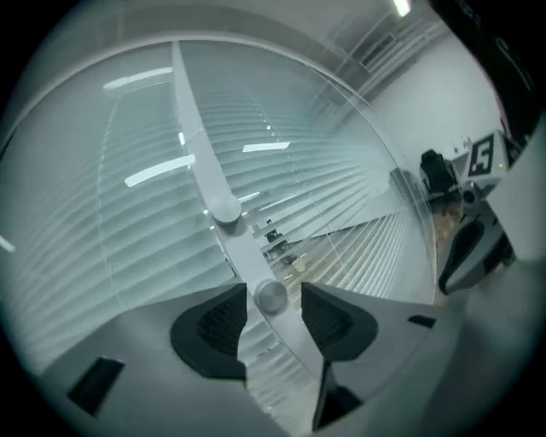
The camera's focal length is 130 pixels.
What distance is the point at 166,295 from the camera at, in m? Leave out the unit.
0.107
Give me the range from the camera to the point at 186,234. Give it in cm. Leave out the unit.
13.7
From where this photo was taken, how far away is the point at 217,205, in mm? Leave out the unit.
124
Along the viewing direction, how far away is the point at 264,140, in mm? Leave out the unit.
229
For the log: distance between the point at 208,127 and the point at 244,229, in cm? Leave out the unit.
20.5
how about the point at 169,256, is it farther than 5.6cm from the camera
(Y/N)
Y
